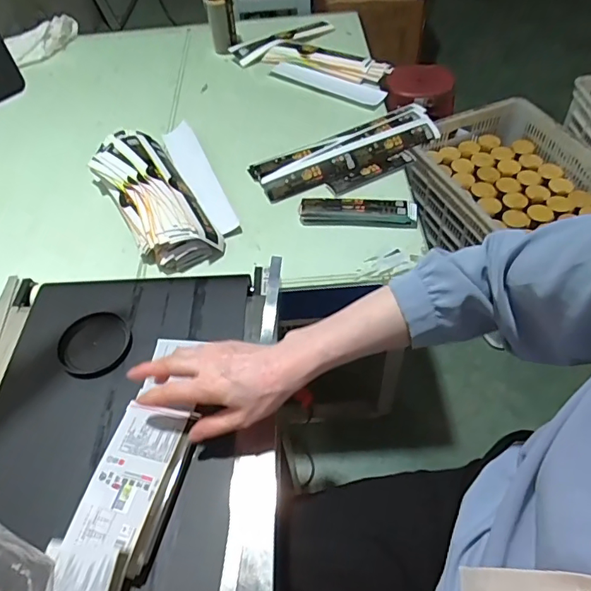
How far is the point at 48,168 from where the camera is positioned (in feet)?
3.590

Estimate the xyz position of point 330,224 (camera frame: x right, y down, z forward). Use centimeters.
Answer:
(6.1, -12.4, 84.3)

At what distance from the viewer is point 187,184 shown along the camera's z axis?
2.954ft

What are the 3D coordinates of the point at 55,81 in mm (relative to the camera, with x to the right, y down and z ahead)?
(-597, -532, 1201)

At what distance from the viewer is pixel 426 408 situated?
3.994 feet

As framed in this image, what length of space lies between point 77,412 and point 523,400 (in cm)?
105.4

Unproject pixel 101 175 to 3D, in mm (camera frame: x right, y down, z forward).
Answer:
(-358, -222, 895)

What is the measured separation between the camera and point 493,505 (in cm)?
50.3

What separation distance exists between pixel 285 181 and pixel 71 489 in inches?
23.81

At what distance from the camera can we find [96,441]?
0.538m

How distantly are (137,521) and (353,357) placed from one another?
26.4 cm

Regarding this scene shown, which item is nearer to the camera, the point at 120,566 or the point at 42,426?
the point at 120,566

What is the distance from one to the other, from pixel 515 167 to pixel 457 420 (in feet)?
2.446

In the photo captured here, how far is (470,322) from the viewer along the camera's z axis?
48.4 cm

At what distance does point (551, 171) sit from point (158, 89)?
1083 millimetres

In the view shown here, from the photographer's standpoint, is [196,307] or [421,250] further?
[421,250]

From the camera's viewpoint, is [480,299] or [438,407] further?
[438,407]

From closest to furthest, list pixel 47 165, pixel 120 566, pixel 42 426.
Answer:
1. pixel 120 566
2. pixel 42 426
3. pixel 47 165

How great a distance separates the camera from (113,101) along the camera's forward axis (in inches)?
45.61

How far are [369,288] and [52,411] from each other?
1.562ft

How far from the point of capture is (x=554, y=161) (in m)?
1.375

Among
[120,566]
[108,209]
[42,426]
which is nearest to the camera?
[120,566]

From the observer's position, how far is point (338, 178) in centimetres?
90.8
